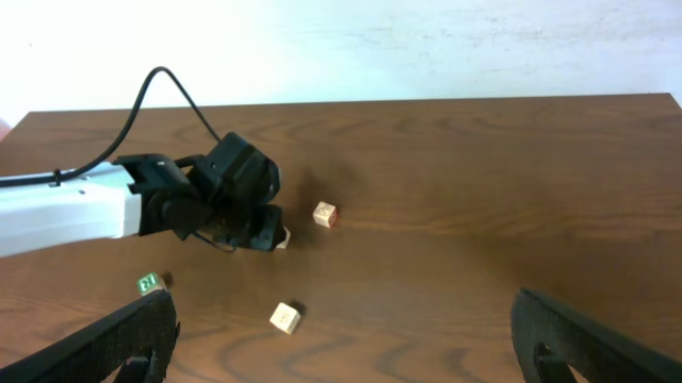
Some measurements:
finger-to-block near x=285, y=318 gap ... 443 mm
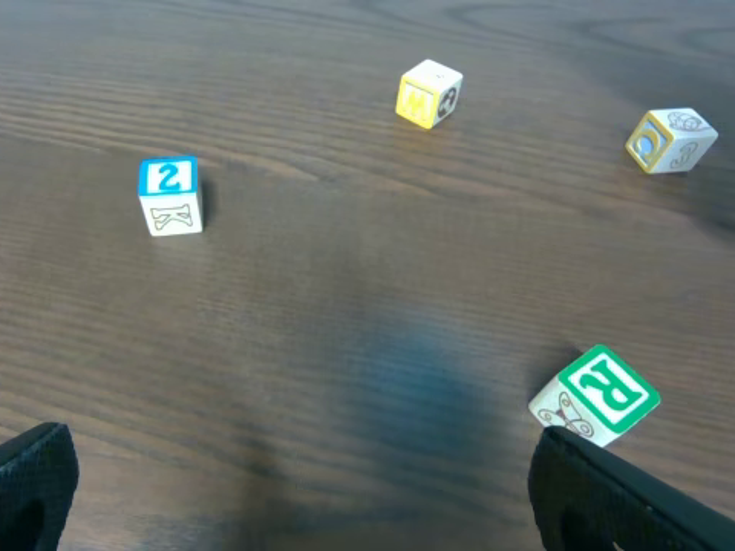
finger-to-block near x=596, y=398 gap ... 150 mm
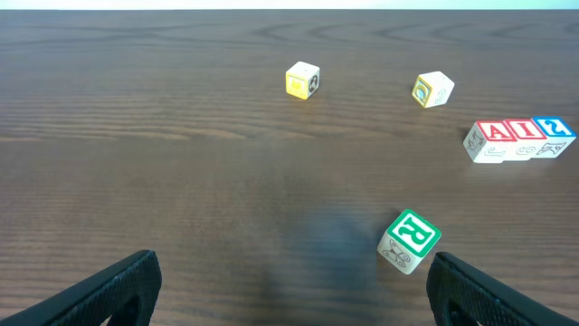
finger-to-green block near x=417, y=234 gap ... 144 mm
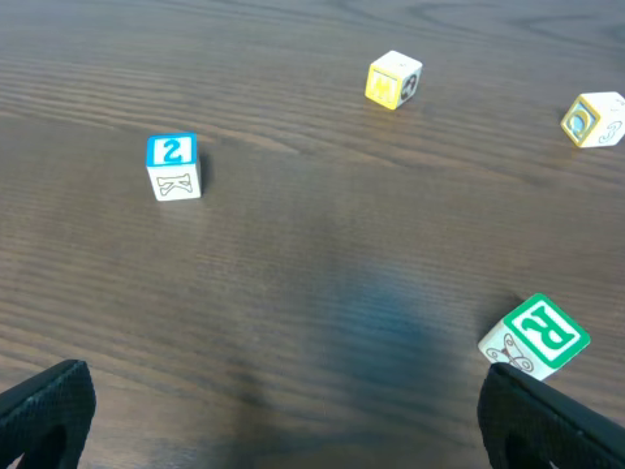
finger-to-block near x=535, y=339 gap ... 150 mm
